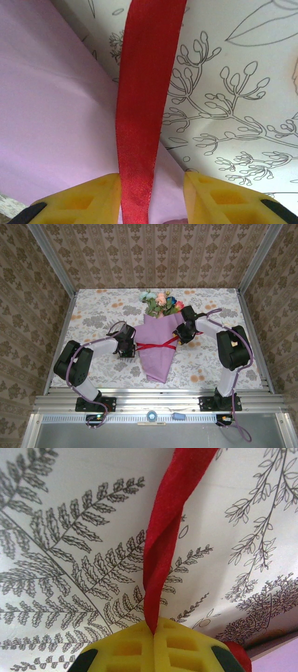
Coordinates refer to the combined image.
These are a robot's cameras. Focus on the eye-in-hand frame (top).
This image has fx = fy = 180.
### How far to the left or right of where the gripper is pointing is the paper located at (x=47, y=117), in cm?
6.1 cm left, approximately.

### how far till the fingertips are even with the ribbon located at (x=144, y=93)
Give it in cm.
Estimated 1.2 cm.

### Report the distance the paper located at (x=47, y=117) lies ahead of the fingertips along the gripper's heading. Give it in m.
It's 0.026 m.

